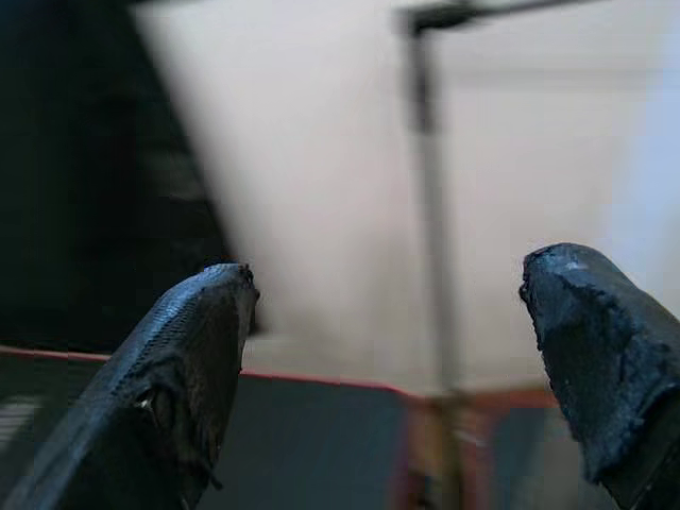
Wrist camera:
Relative to the camera, point (x=151, y=461) sits at a depth of 0.06 m.
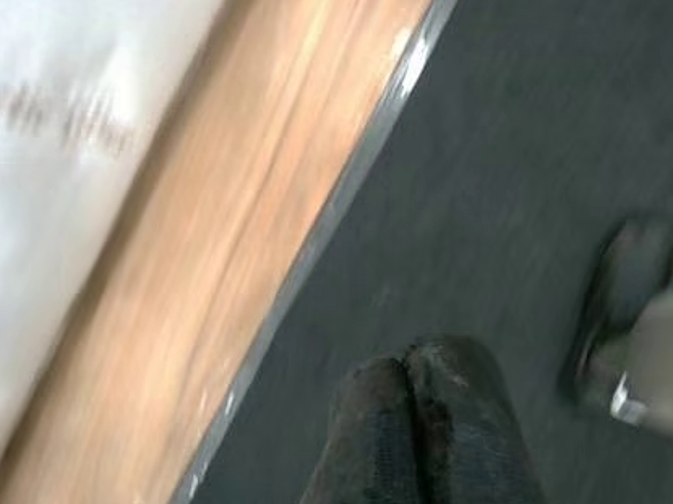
Relative to the camera, point (x=495, y=62) sits at a depth of 0.59 m.
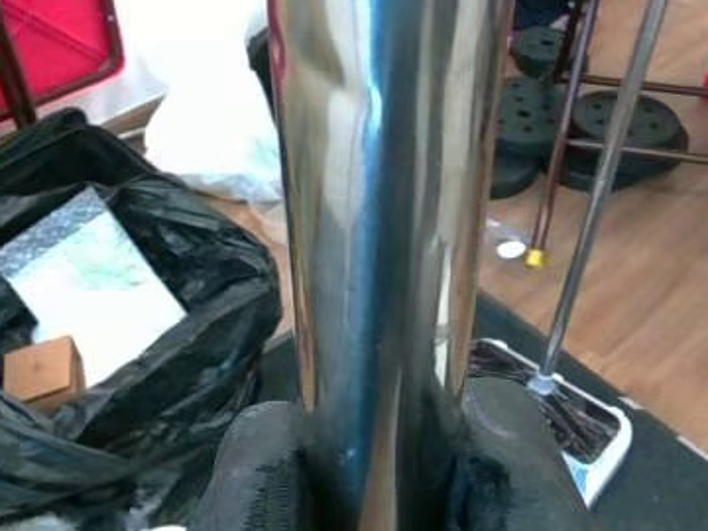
Relative to the camera, point (x=54, y=449) sits at a depth of 0.80 m.
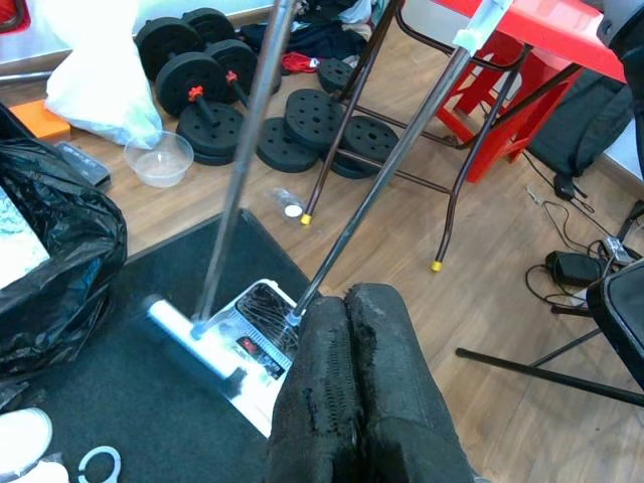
Relative to the camera, point (x=397, y=277) sits at a depth of 1.11 m.
